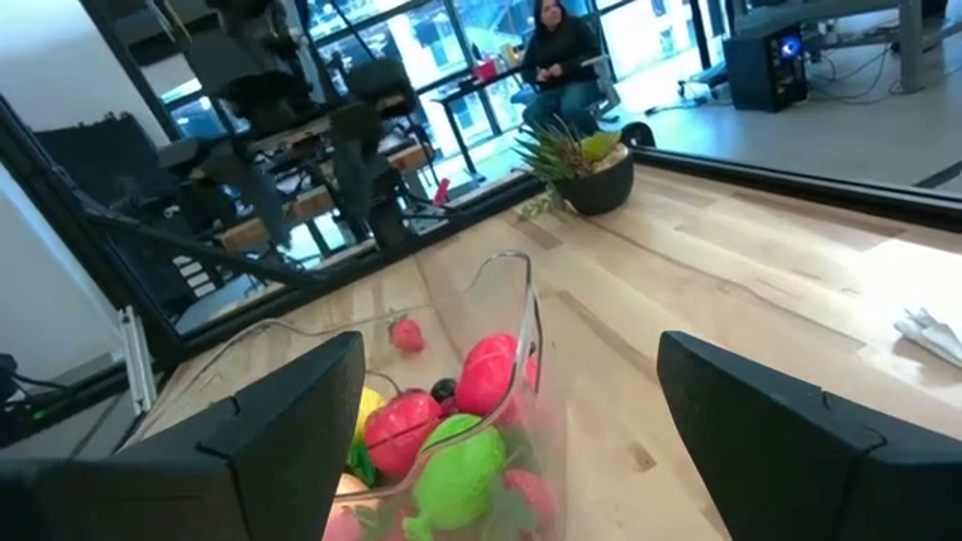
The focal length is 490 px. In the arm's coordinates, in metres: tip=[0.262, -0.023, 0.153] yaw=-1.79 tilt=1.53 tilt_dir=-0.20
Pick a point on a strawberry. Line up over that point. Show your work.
Strawberry: at (406, 329)
Spot straight below the gripper: below the picture
Error right in the picture ≈ -0.146 m
Error up in the picture ≈ 0.335 m
Picture right, in the arm's axes = (cos(yaw), sin(yaw)) = (cos(-1.79), sin(-1.79)) = (-0.217, -0.976)
Picture up, in the arm's axes = (-sin(yaw), cos(yaw)) = (0.976, -0.217)
Move = error right × picture right + error up × picture up = -0.146 × (-0.217, -0.976) + 0.335 × (0.976, -0.217) = (0.359, 0.070) m
Target = tip + move = (0.262, -0.023) + (0.359, 0.070) = (0.621, 0.047) m
Length of the move = √(0.359² + 0.070²) = 0.366 m
Already lined up (within 0.02 m)? 0.366 ≥ 0.02, so no
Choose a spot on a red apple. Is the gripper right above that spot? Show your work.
Red apple: at (402, 421)
Spot straight below the gripper: below the picture
Error right in the picture ≈ -0.107 m
Error up in the picture ≈ 0.148 m
Picture right, in the arm's axes = (cos(yaw), sin(yaw)) = (cos(-1.79), sin(-1.79)) = (-0.217, -0.976)
Picture up, in the arm's axes = (-sin(yaw), cos(yaw)) = (0.976, -0.217)
Move = error right × picture right + error up × picture up = -0.107 × (-0.217, -0.976) + 0.148 × (0.976, -0.217) = (0.168, 0.072) m
Target = tip + move = (0.262, -0.023) + (0.168, 0.072) = (0.430, 0.049) m
Length of the move = √(0.168² + 0.072²) = 0.183 m
Lined up (within 0.02 m)? 0.183 ≥ 0.02, so no
